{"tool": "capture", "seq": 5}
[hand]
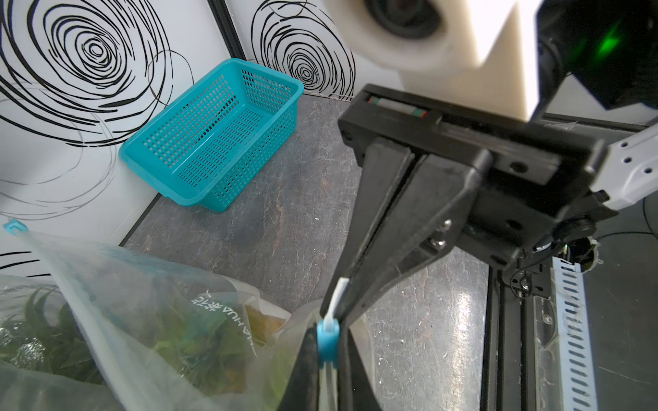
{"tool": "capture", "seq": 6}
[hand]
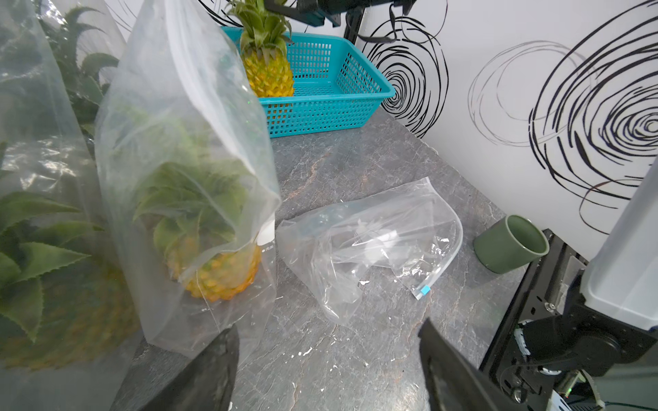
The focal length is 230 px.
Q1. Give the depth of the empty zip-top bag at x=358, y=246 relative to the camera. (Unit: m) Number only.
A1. 0.399

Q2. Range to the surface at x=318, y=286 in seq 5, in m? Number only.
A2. 0.414

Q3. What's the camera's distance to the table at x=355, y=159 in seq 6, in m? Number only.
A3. 0.525

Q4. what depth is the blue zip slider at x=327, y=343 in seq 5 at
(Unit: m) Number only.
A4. 0.086

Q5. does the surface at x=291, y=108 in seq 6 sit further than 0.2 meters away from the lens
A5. yes

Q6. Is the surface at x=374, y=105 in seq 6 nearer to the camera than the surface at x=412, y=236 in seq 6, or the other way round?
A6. surface at x=412, y=236 in seq 6

